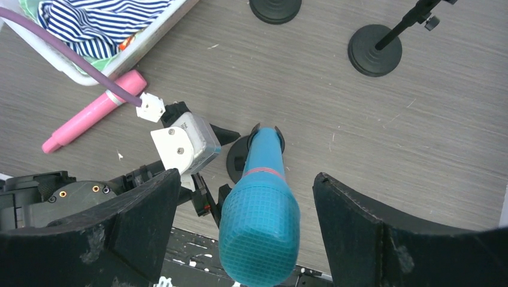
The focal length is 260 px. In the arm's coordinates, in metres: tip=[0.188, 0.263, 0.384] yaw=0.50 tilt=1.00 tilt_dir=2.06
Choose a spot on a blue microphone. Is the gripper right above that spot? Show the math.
Blue microphone: pixel (260, 220)
Where the gripper would land: (245, 178)
Gap right in the image: about 0.006 m
Gap up in the image: about -0.019 m
Image right, in the arm's axes = (cos(yaw), sin(yaw)) = (cos(0.50), sin(0.50)) = (0.878, 0.479)
Image up, in the arm's axes = (-sin(yaw), cos(yaw)) = (-0.479, 0.878)
Move = gap right * image right + gap up * image up = 0.006 * (0.878, 0.479) + (-0.019) * (-0.479, 0.878) = (0.014, -0.014) m
Target = tip + move = (0.188, 0.263) + (0.014, -0.014) = (0.202, 0.249) m
Length of the move = sqrt(0.014^2 + (-0.014)^2) = 0.01980 m
Lined up (within 0.02 m)? 0.01980 < 0.02, so yes
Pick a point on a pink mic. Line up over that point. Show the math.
Pink mic: pixel (131, 81)
Where the gripper would land: (245, 178)
Gap right in the image: about -0.216 m
Gap up in the image: about 0.186 m
Image right, in the arm's axes = (cos(yaw), sin(yaw)) = (cos(0.50), sin(0.50)) = (0.878, 0.479)
Image up, in the arm's axes = (-sin(yaw), cos(yaw)) = (-0.479, 0.878)
Move = gap right * image right + gap up * image up = -0.216 * (0.878, 0.479) + 0.186 * (-0.479, 0.878) = (-0.279, 0.060) m
Target = tip + move = (0.188, 0.263) + (-0.279, 0.060) = (-0.091, 0.323) m
Length of the move = sqrt((-0.279)^2 + 0.060^2) = 0.285 m
Lined up to begin with (within 0.02 m)? 0.285 >= 0.02, so no
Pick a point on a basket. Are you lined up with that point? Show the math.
Basket: pixel (124, 61)
Where the gripper would land: (245, 178)
Gap right in the image: about -0.201 m
Gap up in the image: about 0.195 m
Image right, in the arm's axes = (cos(yaw), sin(yaw)) = (cos(0.50), sin(0.50)) = (0.878, 0.479)
Image up, in the arm's axes = (-sin(yaw), cos(yaw)) = (-0.479, 0.878)
Move = gap right * image right + gap up * image up = -0.201 * (0.878, 0.479) + 0.195 * (-0.479, 0.878) = (-0.270, 0.075) m
Target = tip + move = (0.188, 0.263) + (-0.270, 0.075) = (-0.082, 0.338) m
Length of the move = sqrt((-0.270)^2 + 0.075^2) = 0.280 m
Lined up (within 0.02 m)? 0.280 >= 0.02, so no
